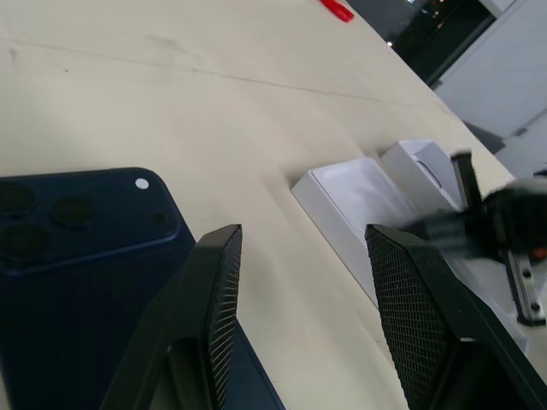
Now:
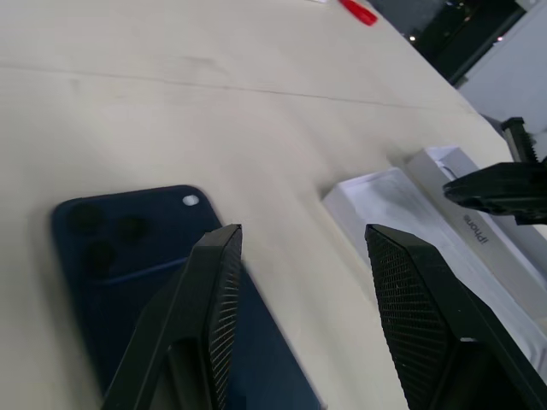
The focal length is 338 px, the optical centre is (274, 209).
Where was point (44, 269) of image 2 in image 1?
out of view
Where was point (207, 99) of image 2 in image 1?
[169, 81]
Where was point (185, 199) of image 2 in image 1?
[136, 182]
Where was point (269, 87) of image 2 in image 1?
[239, 73]
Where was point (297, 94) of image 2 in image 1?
[268, 82]
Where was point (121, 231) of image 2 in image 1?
[55, 214]
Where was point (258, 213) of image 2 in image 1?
[221, 201]
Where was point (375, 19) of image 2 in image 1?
[352, 16]
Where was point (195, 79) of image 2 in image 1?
[157, 60]
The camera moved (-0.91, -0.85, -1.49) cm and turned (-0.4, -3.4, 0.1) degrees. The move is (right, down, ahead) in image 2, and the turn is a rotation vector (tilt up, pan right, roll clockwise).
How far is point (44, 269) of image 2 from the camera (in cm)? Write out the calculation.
Same point in image 1: out of view, so can't triangulate
Estimated depth ≈ 13.5 cm
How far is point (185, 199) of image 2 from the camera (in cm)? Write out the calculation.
Same point in image 1: (136, 182)
Lens distortion: small
Without the rotation = (136, 182) rotated by (0.4, 3.4, -0.1) degrees = (159, 180)
Disparity in x = 159 − 185 = -26 px
Pixels from centre = 159 − 274 = -115 px
Depth = (focal length × move right − pixels from centre × move ahead) / disparity = (338 × (-0.91) − (-115) × (-1.49)) / (-26) = (-307.58 − 171.35) / (-26) = -478.93 / (-26) = 18.4 cm
